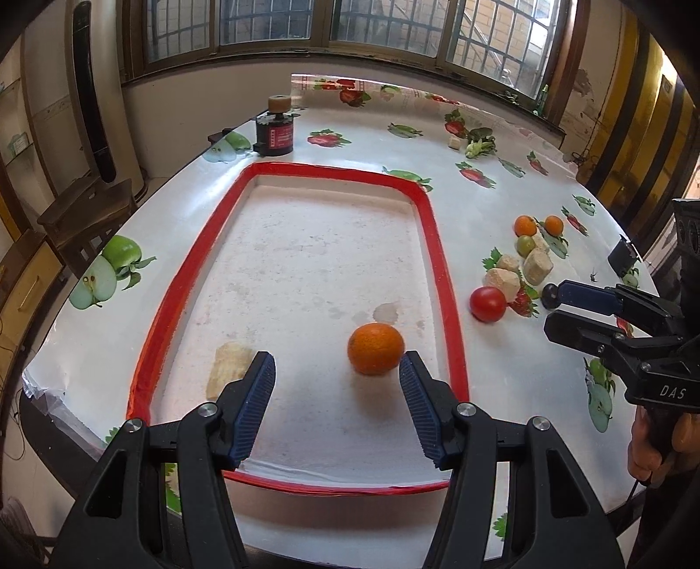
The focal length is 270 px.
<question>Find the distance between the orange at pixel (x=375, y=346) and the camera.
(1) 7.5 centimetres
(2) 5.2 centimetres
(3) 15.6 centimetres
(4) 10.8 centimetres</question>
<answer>3</answer>
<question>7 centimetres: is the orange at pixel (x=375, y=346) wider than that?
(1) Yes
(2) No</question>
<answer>2</answer>
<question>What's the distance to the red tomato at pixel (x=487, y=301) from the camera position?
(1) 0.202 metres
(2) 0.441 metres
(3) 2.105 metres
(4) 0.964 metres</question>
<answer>1</answer>
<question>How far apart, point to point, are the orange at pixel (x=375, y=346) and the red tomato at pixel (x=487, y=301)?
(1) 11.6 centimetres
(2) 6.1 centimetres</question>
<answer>1</answer>
